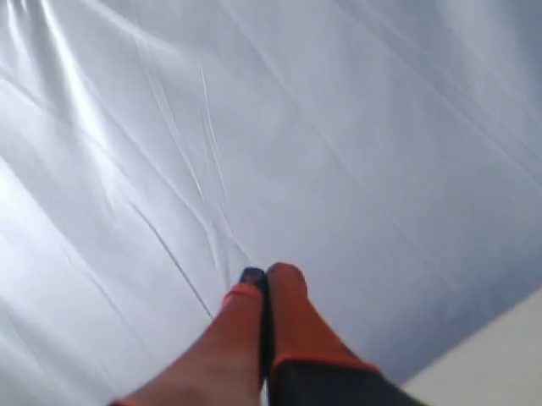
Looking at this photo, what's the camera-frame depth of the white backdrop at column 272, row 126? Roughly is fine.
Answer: 30 in
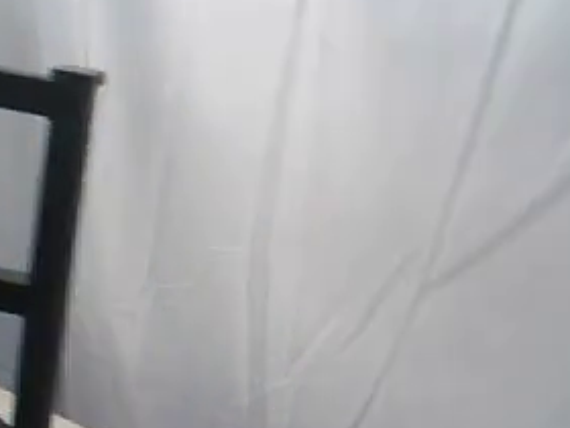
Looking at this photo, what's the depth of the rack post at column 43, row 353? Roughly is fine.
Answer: 12 in
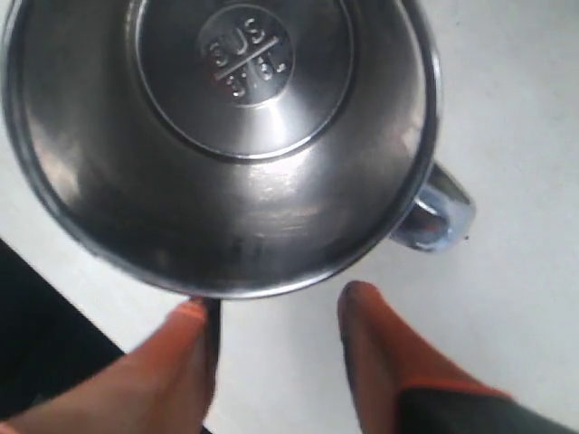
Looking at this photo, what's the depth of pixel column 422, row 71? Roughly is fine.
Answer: 3 in
